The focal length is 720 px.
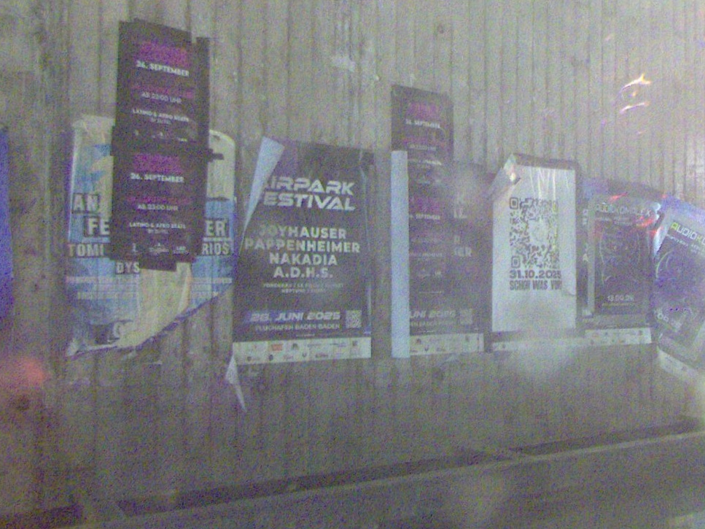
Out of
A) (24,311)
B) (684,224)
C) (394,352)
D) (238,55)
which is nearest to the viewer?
(24,311)

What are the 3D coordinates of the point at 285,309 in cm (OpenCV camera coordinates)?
(-26, 17, 284)

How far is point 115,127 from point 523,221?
189cm

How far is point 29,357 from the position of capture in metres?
2.42

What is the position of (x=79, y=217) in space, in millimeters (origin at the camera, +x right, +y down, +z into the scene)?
(-919, -150, 2482)

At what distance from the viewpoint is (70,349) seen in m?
2.44

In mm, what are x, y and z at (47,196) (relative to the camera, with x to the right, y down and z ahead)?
(-1002, -213, 2428)

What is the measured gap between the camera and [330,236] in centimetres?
291

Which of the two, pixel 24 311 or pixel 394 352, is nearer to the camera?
pixel 24 311

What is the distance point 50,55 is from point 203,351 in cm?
109

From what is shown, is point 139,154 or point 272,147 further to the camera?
point 272,147

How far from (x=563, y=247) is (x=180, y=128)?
77.1 inches

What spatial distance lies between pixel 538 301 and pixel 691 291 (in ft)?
3.16

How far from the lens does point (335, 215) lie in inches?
115

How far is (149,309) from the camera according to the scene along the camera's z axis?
2.58 metres

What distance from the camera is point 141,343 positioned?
2533mm

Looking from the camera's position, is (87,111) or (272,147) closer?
(87,111)

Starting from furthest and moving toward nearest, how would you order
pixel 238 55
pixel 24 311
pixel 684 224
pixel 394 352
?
pixel 684 224 → pixel 394 352 → pixel 238 55 → pixel 24 311

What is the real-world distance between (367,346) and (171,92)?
4.05ft

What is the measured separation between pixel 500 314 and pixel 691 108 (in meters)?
1.87

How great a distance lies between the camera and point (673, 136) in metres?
4.04

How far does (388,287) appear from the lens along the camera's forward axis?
9.91 ft

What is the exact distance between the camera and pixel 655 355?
3.83 m
